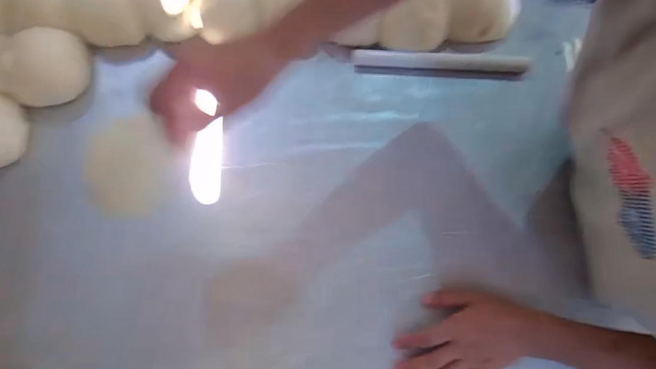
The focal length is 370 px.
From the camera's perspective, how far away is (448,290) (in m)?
0.463

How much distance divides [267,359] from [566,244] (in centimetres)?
38.6

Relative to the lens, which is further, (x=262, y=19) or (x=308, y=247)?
(x=262, y=19)

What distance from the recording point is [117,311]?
48.0 cm

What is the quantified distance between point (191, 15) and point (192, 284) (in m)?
0.394

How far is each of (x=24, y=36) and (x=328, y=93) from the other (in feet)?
1.480

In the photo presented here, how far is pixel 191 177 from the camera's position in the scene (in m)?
0.537

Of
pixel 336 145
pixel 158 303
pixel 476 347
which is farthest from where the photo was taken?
pixel 336 145

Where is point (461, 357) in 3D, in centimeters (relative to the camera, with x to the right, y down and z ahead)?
(15.3, 19.8, 42.8)

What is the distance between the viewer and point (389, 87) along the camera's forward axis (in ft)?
1.851

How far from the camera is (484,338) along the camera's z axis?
0.421 m

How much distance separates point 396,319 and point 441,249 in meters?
0.107

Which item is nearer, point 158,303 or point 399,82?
point 158,303

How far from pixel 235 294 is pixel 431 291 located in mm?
249

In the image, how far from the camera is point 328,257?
0.499m

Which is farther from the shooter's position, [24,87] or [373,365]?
[24,87]

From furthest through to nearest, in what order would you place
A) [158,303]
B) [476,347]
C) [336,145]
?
1. [336,145]
2. [158,303]
3. [476,347]

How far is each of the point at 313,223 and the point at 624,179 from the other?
34.4cm

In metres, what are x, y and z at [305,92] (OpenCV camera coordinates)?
(-0.035, -0.142, 0.575)

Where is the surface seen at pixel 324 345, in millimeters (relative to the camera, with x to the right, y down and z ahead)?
(-4, 200, 467)

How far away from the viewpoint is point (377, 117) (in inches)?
21.74

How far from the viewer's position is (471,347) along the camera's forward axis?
1.396 ft

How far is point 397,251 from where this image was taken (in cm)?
49.6
